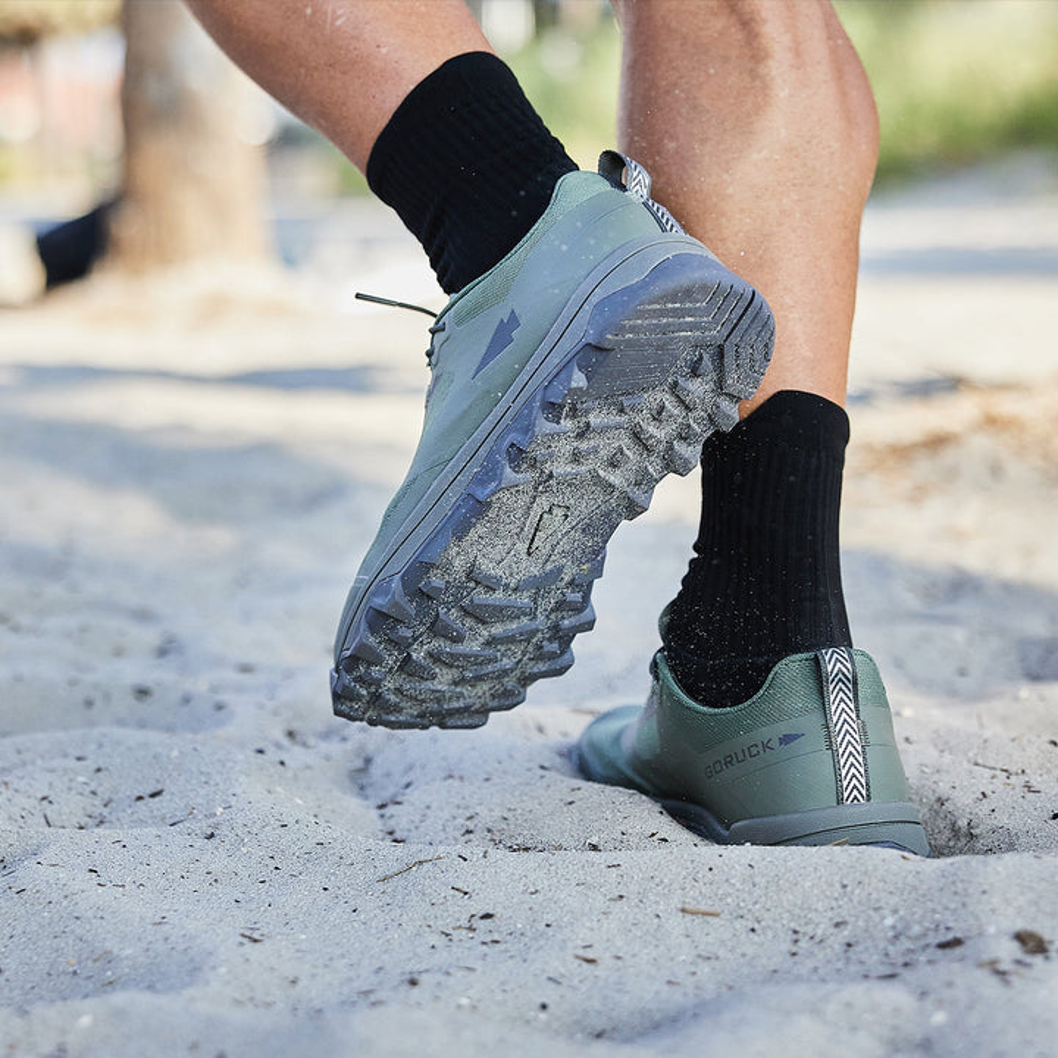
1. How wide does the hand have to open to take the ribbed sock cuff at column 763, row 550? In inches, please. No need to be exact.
about 3 in
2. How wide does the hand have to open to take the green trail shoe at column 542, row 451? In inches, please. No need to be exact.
about 4 in
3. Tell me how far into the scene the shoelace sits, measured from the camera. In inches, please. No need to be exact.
about 39 in
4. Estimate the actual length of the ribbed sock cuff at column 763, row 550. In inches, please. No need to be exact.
about 6 in
